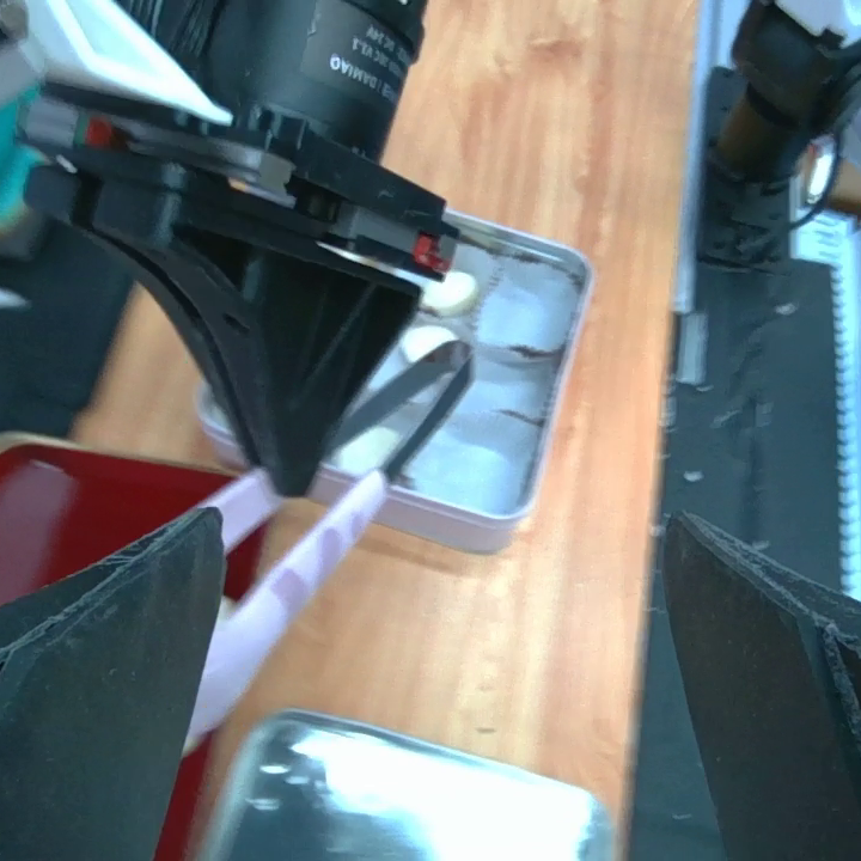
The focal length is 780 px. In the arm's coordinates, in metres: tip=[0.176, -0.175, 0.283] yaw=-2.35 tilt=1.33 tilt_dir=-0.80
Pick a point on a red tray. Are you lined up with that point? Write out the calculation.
Red tray: pixel (61, 504)
Going straight down, the gripper lands at: (403, 711)
Error right in the picture ~ -0.190 m
Error up in the picture ~ 0.102 m
Picture right, in the arm's axes = (cos(yaw), sin(yaw)) = (cos(-2.35), sin(-2.35)) = (-0.703, -0.711)
Picture up, in the arm's axes = (-sin(yaw), cos(yaw)) = (0.711, -0.703)
Move = error right * picture right + error up * picture up = -0.190 * (-0.703, -0.711) + 0.102 * (0.711, -0.703) = (0.206, 0.063) m
Target = tip + move = (0.176, -0.175) + (0.206, 0.063) = (0.382, -0.112) m
Distance to move = sqrt(0.206**2 + 0.063**2) = 0.215 m
Lined up (within 0.02 m)? 0.215 >= 0.02, so no
